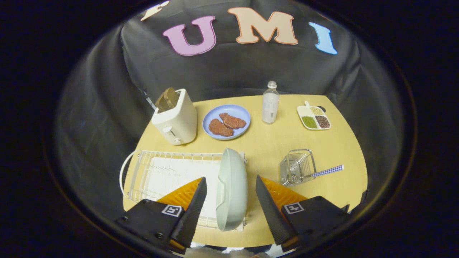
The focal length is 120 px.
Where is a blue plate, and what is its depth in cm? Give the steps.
Location: (235, 110)
Edge pixels: (202, 122), (250, 122)
Apparent span = 250 - 202 = 48 px
True span: about 21.0 cm
Distance = focal length * true span / apparent span = 120 * 21.0 / 48 = 52.5 cm
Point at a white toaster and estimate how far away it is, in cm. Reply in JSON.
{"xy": [174, 122], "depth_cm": 36.8}
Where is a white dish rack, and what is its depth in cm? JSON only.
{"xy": [168, 169], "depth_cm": 39.7}
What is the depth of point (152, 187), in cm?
34.4
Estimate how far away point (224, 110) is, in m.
0.56
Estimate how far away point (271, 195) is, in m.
0.09
